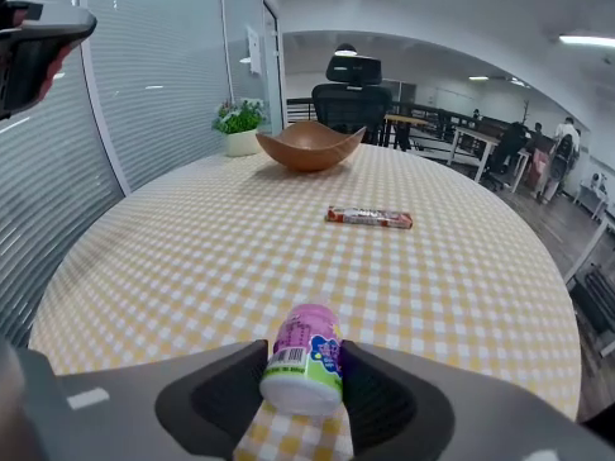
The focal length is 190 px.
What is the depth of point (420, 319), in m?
0.147
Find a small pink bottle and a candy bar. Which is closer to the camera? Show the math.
Small pink bottle: pixel (306, 360), depth ≈ 8.5 cm
Candy bar: pixel (370, 217), depth ≈ 24.9 cm
Comparison: 8.5 < 24.9
Answer: small pink bottle
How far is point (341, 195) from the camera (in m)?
0.324
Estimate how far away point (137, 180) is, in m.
0.563
